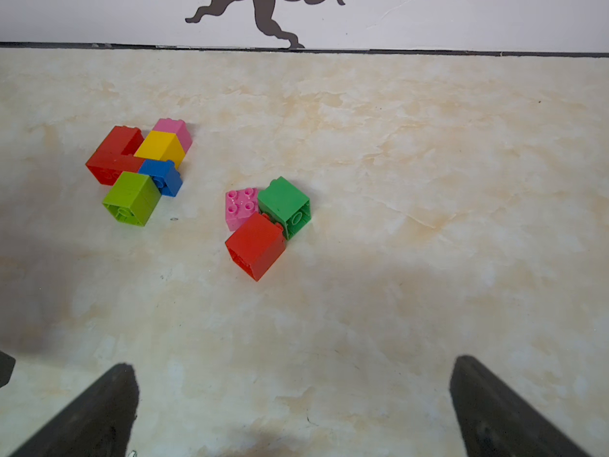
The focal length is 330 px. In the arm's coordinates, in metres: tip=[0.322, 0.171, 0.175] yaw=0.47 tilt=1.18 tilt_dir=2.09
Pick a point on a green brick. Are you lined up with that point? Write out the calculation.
Green brick: pixel (132, 197)
Where the gripper would land, going straight down: (321, 446)
Offset right in the picture ~ -0.172 m
Offset up in the picture ~ 0.178 m
Picture right, in the arm's axes = (cos(yaw), sin(yaw)) = (cos(0.47), sin(0.47)) = (0.892, 0.453)
Picture up, in the arm's axes = (-sin(yaw), cos(yaw)) = (-0.453, 0.892)
Move = offset right * picture right + offset up * picture up = -0.172 * (0.892, 0.453) + 0.178 * (-0.453, 0.892) = (-0.234, 0.081) m
Goal = tip + move = (0.322, 0.171) + (-0.234, 0.081) = (0.088, 0.252) m
Length of the move = sqrt((-0.234)**2 + 0.081**2) = 0.248 m
Lined up (within 0.02 m)? 0.248 >= 0.02, so no
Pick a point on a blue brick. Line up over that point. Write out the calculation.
Blue brick: pixel (162, 171)
Where the gripper would land, going straight down: (321, 446)
Offset right in the picture ~ -0.150 m
Offset up in the picture ~ 0.208 m
Picture right, in the arm's axes = (cos(yaw), sin(yaw)) = (cos(0.47), sin(0.47)) = (0.892, 0.453)
Picture up, in the arm's axes = (-sin(yaw), cos(yaw)) = (-0.453, 0.892)
Move = offset right * picture right + offset up * picture up = -0.150 * (0.892, 0.453) + 0.208 * (-0.453, 0.892) = (-0.228, 0.118) m
Goal = tip + move = (0.322, 0.171) + (-0.228, 0.118) = (0.094, 0.289) m
Length of the move = sqrt((-0.228)**2 + 0.118**2) = 0.257 m
Lined up to begin with (within 0.02 m)? 0.257 >= 0.02, so no
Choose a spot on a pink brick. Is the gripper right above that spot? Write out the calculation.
Pink brick: pixel (175, 126)
Where the gripper would land, going straight down: (321, 446)
Offset right in the picture ~ -0.152 m
Offset up in the picture ~ 0.271 m
Picture right, in the arm's axes = (cos(yaw), sin(yaw)) = (cos(0.47), sin(0.47)) = (0.892, 0.453)
Picture up, in the arm's axes = (-sin(yaw), cos(yaw)) = (-0.453, 0.892)
Move = offset right * picture right + offset up * picture up = -0.152 * (0.892, 0.453) + 0.271 * (-0.453, 0.892) = (-0.258, 0.173) m
Goal = tip + move = (0.322, 0.171) + (-0.258, 0.173) = (0.064, 0.344) m
Length of the move = sqrt((-0.258)**2 + 0.173**2) = 0.311 m
Lined up (within 0.02 m)? 0.311 >= 0.02, so no
